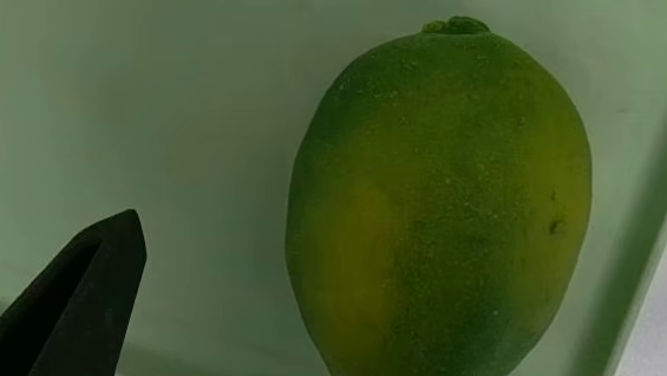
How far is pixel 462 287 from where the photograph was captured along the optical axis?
14.1cm

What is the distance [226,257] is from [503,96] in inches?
3.72

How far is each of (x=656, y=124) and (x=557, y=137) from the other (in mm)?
67

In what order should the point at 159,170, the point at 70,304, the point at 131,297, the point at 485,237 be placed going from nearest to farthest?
the point at 70,304 < the point at 131,297 < the point at 485,237 < the point at 159,170

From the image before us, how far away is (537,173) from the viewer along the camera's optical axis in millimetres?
143

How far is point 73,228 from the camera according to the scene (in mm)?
209

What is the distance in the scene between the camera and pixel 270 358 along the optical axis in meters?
0.208

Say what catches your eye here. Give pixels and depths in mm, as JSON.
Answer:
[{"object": "glossy green oval fruit", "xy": [438, 220], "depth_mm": 139}]

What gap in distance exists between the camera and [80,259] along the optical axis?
0.105 m

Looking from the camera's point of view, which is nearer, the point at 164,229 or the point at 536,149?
the point at 536,149

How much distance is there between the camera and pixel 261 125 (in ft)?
0.670

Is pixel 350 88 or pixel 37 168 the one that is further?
pixel 37 168

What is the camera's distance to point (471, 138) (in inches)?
5.52

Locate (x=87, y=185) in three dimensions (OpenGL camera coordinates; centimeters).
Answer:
(-6.5, 0.0, -20.8)

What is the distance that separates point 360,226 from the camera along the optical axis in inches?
5.64

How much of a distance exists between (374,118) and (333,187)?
1.5 centimetres

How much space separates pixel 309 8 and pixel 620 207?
0.096 metres

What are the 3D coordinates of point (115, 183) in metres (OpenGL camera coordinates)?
(-0.058, 0.001, -0.208)
